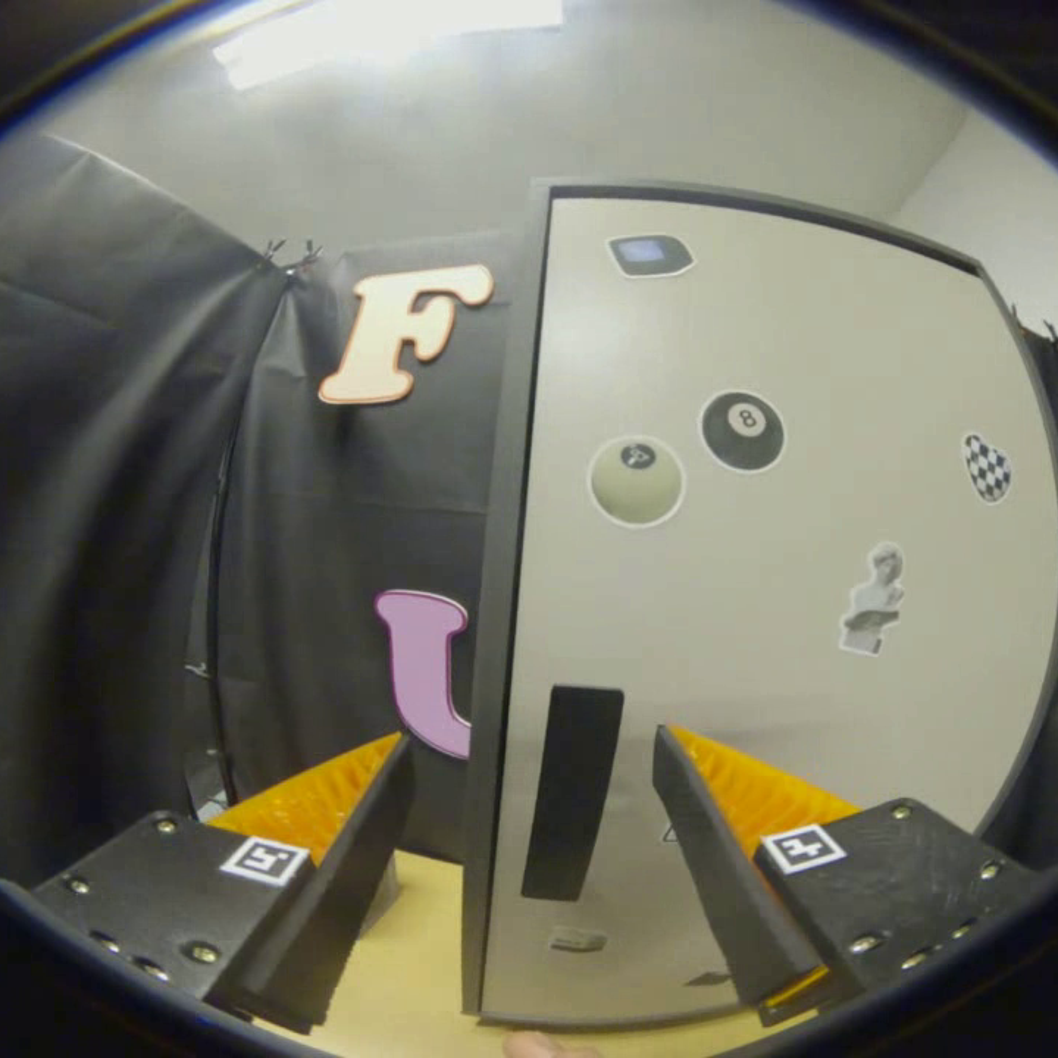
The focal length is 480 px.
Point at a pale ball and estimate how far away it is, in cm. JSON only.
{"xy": [637, 481], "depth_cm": 21.7}
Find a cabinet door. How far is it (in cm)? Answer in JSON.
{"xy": [788, 589], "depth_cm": 20.3}
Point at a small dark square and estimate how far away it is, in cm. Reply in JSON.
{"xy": [650, 254], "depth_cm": 22.7}
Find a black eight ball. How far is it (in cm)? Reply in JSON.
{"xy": [742, 431], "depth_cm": 21.3}
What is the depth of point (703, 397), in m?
0.22
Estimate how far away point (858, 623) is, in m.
0.20
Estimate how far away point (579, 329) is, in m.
0.23
